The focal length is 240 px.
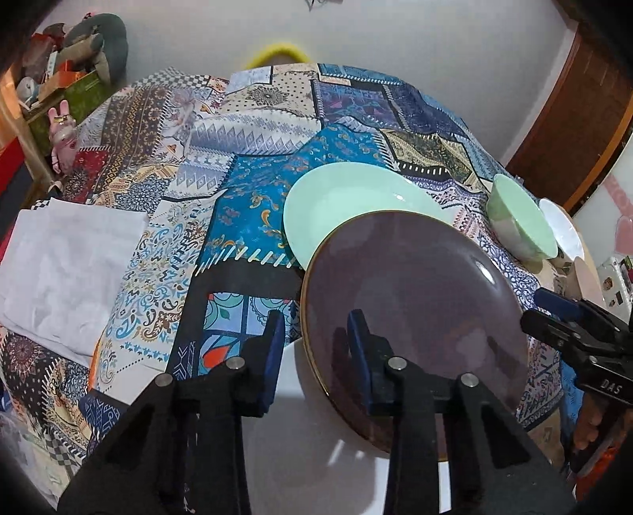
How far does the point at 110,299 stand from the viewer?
253 millimetres

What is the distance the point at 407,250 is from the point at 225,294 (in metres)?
0.139

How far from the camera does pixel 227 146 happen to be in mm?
350

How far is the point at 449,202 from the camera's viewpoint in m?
0.259

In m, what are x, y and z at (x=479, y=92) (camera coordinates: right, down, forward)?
(1.169, -1.180, 1.158)

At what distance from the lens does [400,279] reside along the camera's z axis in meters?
0.168

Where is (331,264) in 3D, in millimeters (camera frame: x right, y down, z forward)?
(9, 6, 153)

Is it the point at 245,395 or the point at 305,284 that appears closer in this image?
the point at 245,395

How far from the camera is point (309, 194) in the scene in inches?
8.84

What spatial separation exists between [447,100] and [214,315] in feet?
6.034

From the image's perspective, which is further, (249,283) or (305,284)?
(249,283)

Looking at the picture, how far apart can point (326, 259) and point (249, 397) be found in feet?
0.333

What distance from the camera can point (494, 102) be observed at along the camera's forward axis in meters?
1.215

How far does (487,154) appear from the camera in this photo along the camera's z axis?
46.7 centimetres

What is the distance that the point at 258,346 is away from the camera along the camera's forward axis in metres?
0.090

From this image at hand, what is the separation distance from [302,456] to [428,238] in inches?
7.30

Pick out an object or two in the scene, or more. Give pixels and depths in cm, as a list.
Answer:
- brown plate (415,301): 16.2 cm
- white plate (309,456): 10.7 cm

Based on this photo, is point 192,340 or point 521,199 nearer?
point 192,340
